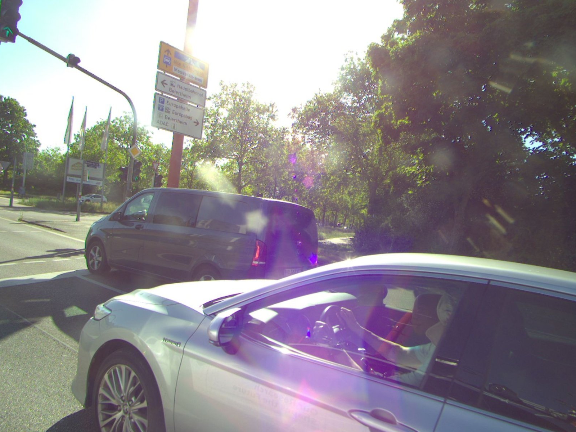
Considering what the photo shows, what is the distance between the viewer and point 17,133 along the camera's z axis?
54.3 m

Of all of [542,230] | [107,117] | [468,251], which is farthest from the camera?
[107,117]

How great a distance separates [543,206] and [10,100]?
7009 centimetres

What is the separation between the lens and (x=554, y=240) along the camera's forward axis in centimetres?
1207

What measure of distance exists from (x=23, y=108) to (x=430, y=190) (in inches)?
2642

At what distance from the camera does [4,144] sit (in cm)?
5220

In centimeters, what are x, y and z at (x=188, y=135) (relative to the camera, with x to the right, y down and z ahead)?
(-374, -293, 1358)

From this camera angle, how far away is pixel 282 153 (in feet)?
110

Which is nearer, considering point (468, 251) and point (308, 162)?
point (468, 251)

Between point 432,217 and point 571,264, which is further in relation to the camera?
point 432,217

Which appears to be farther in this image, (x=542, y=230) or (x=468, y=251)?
(x=468, y=251)

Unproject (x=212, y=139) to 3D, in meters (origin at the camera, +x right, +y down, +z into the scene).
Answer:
(-7.61, -7.44, 36.53)

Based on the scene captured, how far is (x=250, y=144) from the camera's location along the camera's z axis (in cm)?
3341

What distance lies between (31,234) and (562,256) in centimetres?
1789

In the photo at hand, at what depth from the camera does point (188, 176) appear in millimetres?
55071

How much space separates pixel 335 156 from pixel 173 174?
29.6m

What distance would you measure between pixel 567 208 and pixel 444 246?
18.0ft

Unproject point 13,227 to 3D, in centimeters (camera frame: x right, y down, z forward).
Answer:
(-1076, 45, 1420)

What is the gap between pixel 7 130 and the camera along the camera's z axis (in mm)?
53941

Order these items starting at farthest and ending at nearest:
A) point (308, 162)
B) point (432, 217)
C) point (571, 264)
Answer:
point (308, 162) → point (432, 217) → point (571, 264)

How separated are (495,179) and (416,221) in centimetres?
517

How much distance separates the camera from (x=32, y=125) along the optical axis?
59116 millimetres

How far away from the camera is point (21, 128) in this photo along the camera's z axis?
54.7 metres
